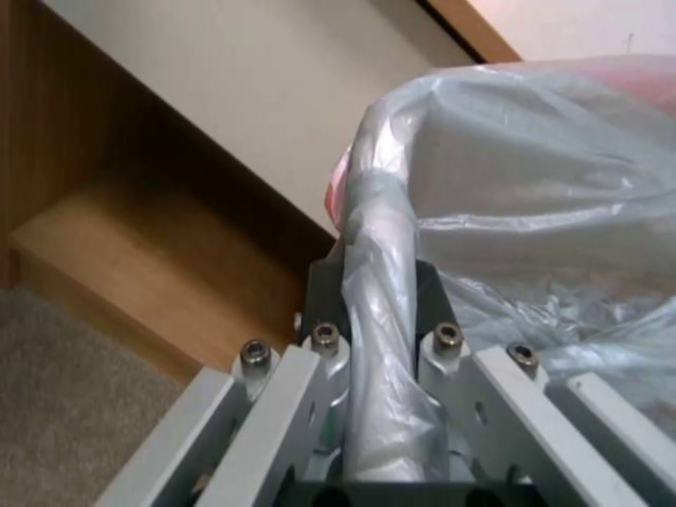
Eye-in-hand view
Q1. What's the range from the camera to the point at (325, 450)?
[1] 45.0 cm [2] 20.9 cm [3] 9.7 cm [4] 96.9 cm
A1. 3

Q2. From where the camera is, is the point at (251, 212) the more distant one compared to the point at (446, 134)?
[1] No [2] Yes
A2. 2

Q3. Determine whether the point at (130, 144) is positioned at a distance of less than 40 cm from the camera.
[1] No [2] Yes
A3. 1

